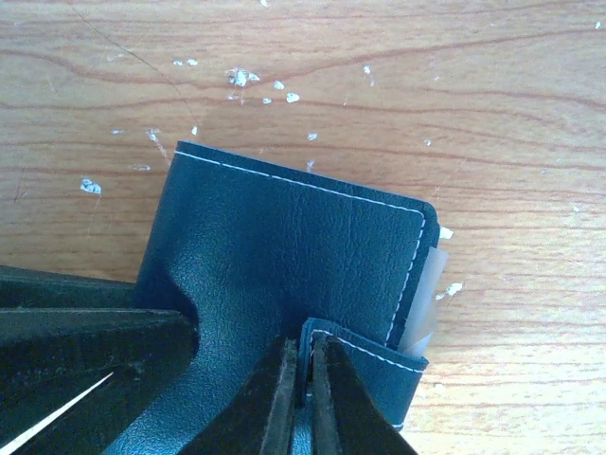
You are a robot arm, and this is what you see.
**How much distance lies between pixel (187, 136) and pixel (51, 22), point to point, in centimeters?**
Roughly 5cm.

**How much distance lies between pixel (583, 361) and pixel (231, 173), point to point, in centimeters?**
Roughly 13cm.

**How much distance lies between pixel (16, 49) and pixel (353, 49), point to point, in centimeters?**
Roughly 10cm.

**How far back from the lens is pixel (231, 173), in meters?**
0.09m or so.

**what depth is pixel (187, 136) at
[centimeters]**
Approximately 11cm.

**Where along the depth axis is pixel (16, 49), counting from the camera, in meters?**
Pixel (16, 49) sits about 0.11m away.

